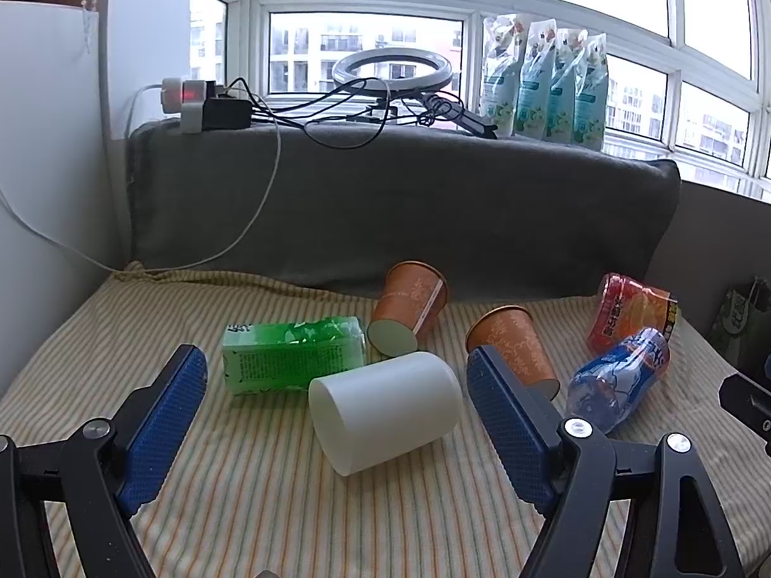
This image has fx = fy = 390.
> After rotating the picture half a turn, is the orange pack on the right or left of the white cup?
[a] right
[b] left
[b]
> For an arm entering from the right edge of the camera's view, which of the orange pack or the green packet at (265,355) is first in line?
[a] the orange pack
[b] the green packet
[a]
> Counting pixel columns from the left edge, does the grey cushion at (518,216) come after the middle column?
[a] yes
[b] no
[a]
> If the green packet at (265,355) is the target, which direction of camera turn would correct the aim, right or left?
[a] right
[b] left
[b]
